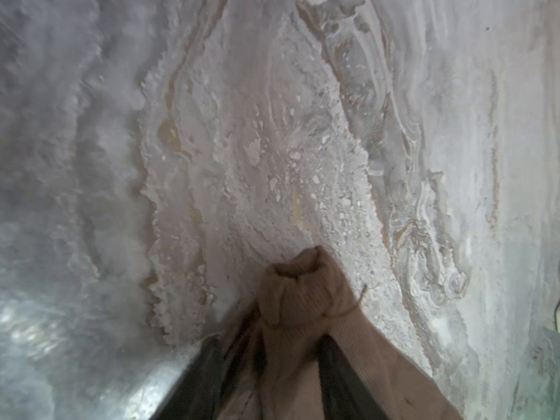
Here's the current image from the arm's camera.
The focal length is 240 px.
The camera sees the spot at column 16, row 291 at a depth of 7.0 centimeters.
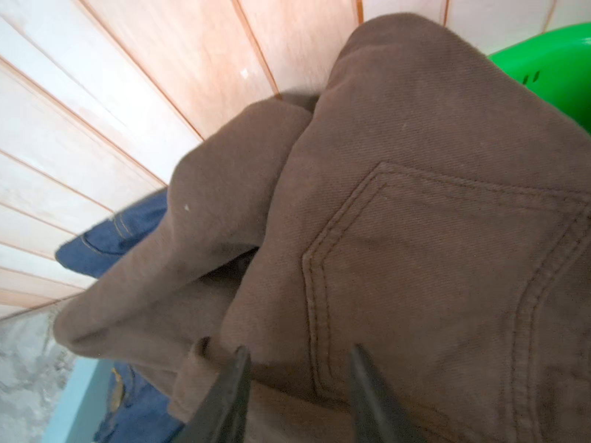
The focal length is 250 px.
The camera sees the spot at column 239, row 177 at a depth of 13.4 centimeters.
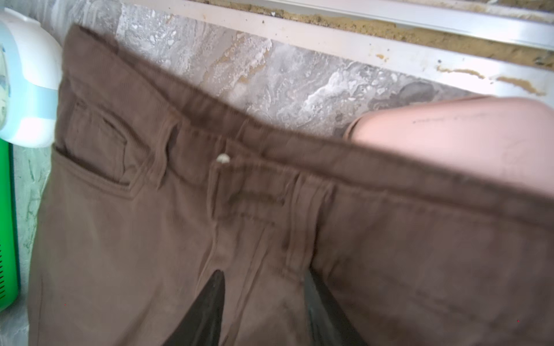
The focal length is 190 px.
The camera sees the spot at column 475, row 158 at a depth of 7.2 centimeters.
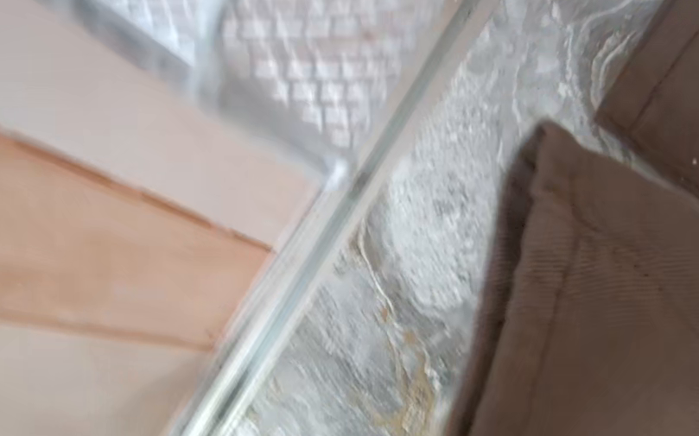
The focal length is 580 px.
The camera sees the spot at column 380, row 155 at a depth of 27.1 centimeters.
